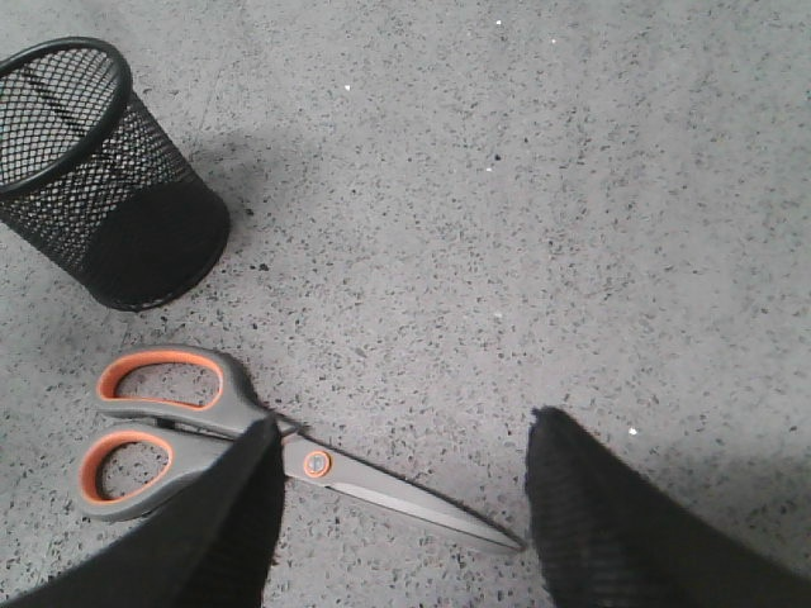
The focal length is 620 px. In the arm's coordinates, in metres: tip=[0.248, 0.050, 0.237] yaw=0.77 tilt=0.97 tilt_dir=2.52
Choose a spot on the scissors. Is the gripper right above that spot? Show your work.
Scissors: pixel (313, 462)
Spot straight below the gripper: (509, 570)
Error right in the image ≈ -0.069 m
Error up in the image ≈ 0.041 m
Image right, in the arm's axes = (cos(yaw), sin(yaw)) = (cos(0.77), sin(0.77)) = (0.718, 0.696)
Image up, in the arm's axes = (-sin(yaw), cos(yaw)) = (-0.696, 0.718)
Move = error right × image right + error up × image up = -0.069 × (0.718, 0.696) + 0.041 × (-0.696, 0.718) = (-0.078, -0.019) m
Target = tip + move = (0.248, 0.050) + (-0.078, -0.019) = (0.170, 0.031) m
Length of the move = √((-0.078)² + (-0.019)²) = 0.080 m
Lined up (within 0.02 m)? 0.080 ≥ 0.02, so no
